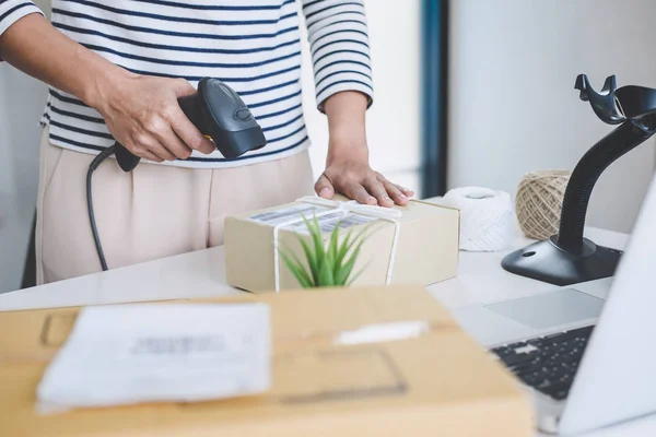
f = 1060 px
[INFO] lens-to-laptop keyboard at 547,361 distance: 101 cm.
[INFO] lens-to-black cable at 90,200 distance: 145 cm.
[INFO] lens-to-ball of twine at 541,202 distance: 144 cm.
[INFO] lens-to-paper document at 160,354 distance: 80 cm.
[INFO] lens-to-small cardboard box at 375,255 distance: 120 cm.
[INFO] lens-to-pixel 323,272 distance: 101 cm.
[INFO] depth at pixel 214,215: 152 cm.
[INFO] pixel 428,215 or pixel 220,354 in front: Pixel 220,354.
